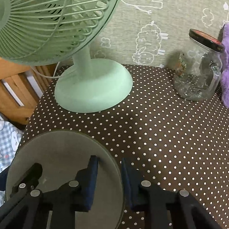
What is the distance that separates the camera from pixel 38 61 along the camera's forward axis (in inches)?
4.95

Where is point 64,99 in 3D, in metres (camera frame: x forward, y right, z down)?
(0.232, -0.096, -0.030)

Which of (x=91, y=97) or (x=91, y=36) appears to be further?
(x=91, y=97)

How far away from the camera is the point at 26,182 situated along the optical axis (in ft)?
0.292

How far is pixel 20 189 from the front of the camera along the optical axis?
7.1 cm

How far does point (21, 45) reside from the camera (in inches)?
3.41

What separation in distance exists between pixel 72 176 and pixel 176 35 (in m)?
0.350

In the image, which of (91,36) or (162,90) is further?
(162,90)

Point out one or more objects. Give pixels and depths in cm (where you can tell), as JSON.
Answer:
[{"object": "green desk fan", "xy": [89, 90], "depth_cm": 23.2}, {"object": "glass jar", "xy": [197, 73]}]

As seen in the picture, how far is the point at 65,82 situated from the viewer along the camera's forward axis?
0.248 m

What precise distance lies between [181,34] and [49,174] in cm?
37.6

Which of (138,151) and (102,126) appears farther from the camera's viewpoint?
(102,126)

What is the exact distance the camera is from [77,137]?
0.118m

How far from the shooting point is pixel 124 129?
7.87 inches

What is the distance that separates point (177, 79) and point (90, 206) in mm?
261

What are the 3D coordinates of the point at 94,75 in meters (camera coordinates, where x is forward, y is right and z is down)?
(0.250, -0.040, -0.080)

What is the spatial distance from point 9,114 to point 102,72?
25.09 inches

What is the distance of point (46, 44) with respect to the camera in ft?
0.315
